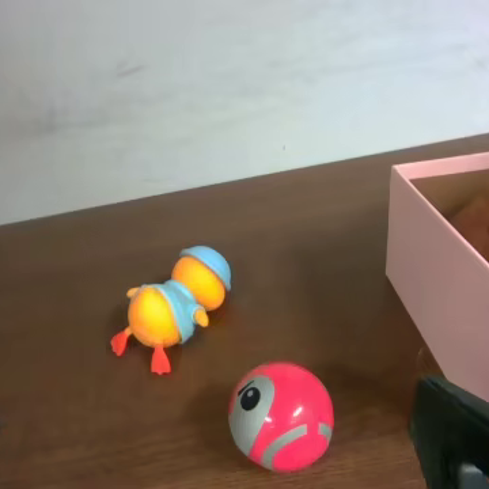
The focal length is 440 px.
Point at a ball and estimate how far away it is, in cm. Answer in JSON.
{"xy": [280, 412], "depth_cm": 22.5}
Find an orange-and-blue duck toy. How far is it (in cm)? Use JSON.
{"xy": [169, 306], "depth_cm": 33.6}
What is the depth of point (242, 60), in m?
0.553
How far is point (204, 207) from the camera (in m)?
0.572
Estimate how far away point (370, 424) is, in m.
0.267
